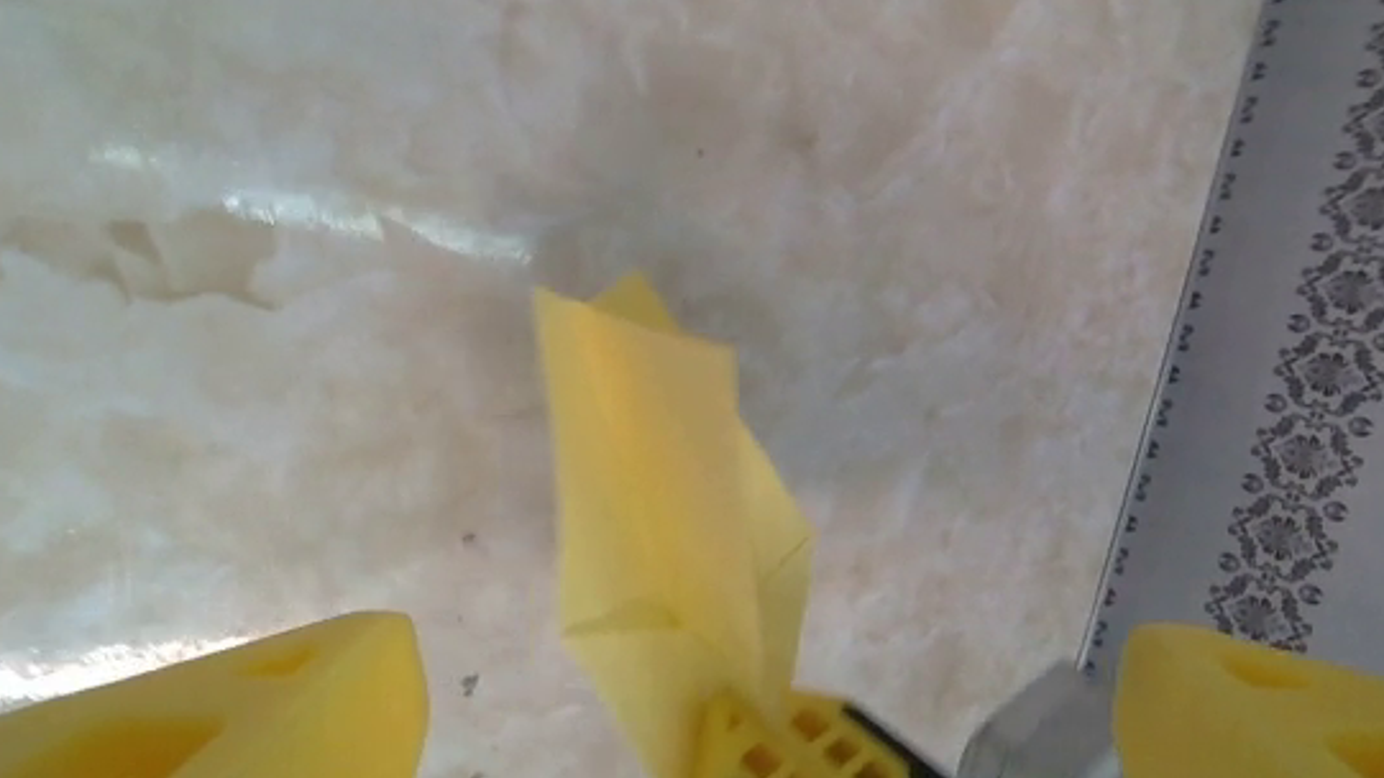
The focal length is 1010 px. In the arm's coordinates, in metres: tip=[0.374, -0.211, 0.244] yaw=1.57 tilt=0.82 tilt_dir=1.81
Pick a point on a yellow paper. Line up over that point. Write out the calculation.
Yellow paper: pixel (686, 536)
Where the gripper would land: (109, 262)
Offset right in the image ≈ 0.093 m
Offset up in the image ≈ -0.069 m
Image right, in the arm's axes = (cos(yaw), sin(yaw)) = (cos(1.57), sin(1.57)) = (0.001, 1.000)
Image up, in the arm's axes = (-sin(yaw), cos(yaw)) = (-1.000, 0.001)
Move = offset right × image right + offset up × image up = 0.093 × (0.001, 1.000) + (-0.069) × (-1.000, 0.001) = (0.069, 0.093) m
New position = tip + move = (0.374, -0.211) + (0.069, 0.093) = (0.443, -0.118) m
Distance to move = √(0.069² + 0.093²) = 0.116 m
Lined up already (within 0.02 m)? 0.116 ≥ 0.02, so no
